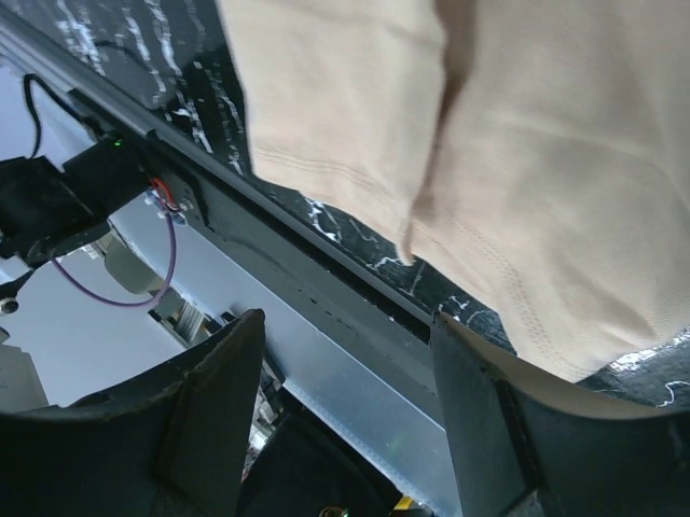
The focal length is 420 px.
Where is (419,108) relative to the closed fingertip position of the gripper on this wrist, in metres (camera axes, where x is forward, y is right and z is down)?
(0.006, 0.028, -0.076)

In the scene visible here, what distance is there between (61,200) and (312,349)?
297 mm

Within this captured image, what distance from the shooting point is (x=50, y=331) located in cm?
190.1

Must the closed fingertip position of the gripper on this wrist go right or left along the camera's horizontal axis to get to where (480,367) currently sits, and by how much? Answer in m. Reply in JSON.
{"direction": "right", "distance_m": 0.030}

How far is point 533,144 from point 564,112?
16mm

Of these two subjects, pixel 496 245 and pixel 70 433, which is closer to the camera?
pixel 70 433

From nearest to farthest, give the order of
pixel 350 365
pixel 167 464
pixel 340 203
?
1. pixel 167 464
2. pixel 340 203
3. pixel 350 365

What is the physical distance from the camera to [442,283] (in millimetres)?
245

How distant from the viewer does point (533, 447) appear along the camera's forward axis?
0.211 feet

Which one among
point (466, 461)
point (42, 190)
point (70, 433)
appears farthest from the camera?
point (42, 190)

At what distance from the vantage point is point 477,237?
19.5 cm

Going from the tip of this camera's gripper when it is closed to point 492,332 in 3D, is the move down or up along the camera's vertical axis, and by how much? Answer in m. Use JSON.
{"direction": "down", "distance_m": 0.021}

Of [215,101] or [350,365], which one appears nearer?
[215,101]

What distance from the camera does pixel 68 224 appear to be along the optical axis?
36.7 centimetres

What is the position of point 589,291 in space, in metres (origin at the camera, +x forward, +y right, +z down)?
(0.158, 0.090, 0.011)

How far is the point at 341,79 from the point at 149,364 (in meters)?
2.191

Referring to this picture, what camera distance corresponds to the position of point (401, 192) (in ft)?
0.586

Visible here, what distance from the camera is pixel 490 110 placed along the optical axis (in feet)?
0.484

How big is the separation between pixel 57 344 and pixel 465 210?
2210 millimetres

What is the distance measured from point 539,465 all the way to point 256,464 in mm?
1096

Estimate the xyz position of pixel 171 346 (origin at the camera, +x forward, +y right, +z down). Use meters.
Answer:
(2.195, -0.926, 0.435)

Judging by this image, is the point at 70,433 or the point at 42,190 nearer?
the point at 70,433

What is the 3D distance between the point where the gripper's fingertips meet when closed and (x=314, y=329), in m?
0.305

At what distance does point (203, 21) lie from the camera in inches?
8.85

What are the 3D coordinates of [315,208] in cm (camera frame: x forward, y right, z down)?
(28.1, -2.3, -3.6)

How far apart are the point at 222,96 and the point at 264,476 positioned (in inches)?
38.76

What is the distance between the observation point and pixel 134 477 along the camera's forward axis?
61mm
